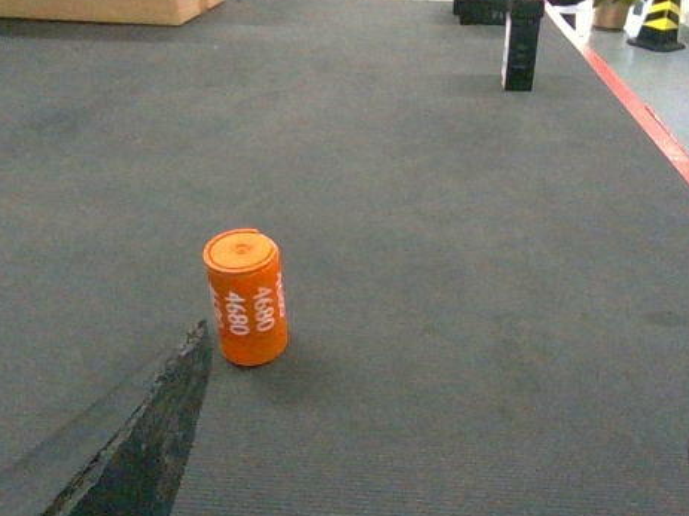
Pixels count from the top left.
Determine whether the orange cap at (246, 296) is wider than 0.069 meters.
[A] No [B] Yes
A
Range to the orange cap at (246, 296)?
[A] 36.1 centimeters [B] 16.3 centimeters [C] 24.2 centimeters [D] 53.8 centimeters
A
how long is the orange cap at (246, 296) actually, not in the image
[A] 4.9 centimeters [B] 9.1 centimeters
B
